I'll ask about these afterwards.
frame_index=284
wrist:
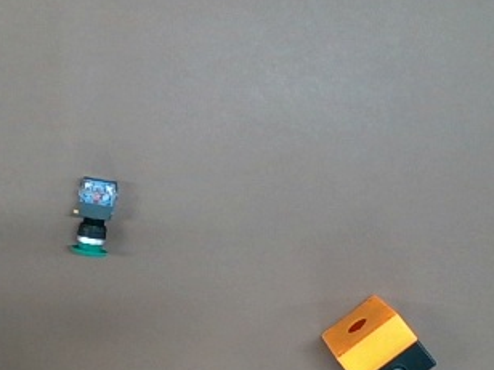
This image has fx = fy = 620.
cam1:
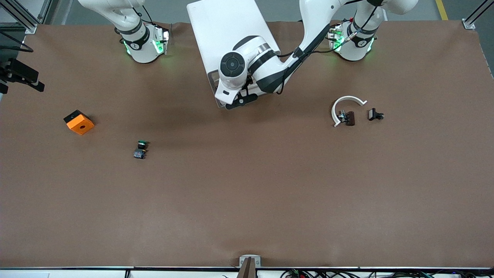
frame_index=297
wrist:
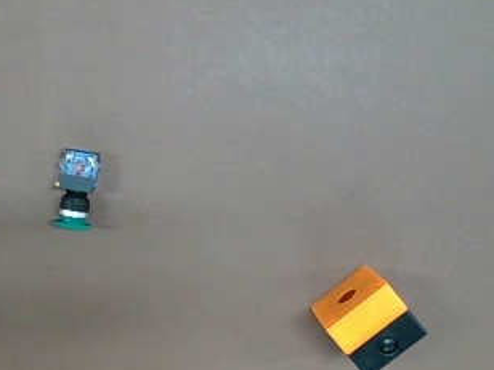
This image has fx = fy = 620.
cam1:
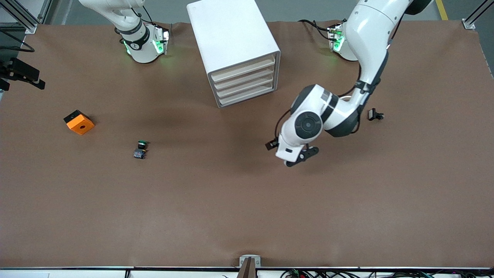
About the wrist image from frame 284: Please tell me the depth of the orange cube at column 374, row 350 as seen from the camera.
59.7cm
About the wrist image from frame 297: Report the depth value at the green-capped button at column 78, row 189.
59.5cm
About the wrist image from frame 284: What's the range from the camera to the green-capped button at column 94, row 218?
61.0cm
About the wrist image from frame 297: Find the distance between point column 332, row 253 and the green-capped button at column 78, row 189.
26.9cm
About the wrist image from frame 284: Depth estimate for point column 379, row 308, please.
63.3cm
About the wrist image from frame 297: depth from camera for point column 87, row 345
63.9cm
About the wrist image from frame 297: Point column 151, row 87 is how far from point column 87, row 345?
27.9cm
